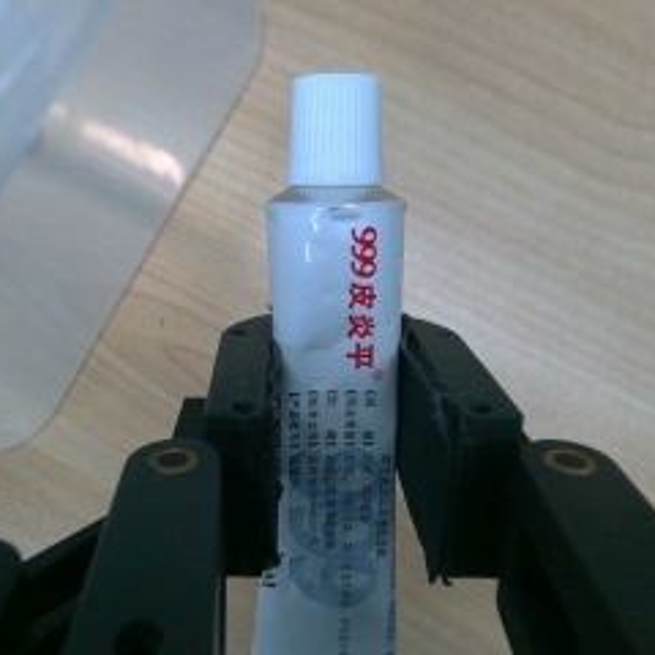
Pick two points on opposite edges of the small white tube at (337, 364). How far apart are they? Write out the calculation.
Physical size ≈ 1.8 cm
Endpoints: (285, 363), (397, 366)
Size in the image = √((397 - 285)² + (366 - 363)²) = 112 px
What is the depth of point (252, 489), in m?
0.08
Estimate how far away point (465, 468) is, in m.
0.07
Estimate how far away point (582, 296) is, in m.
0.18
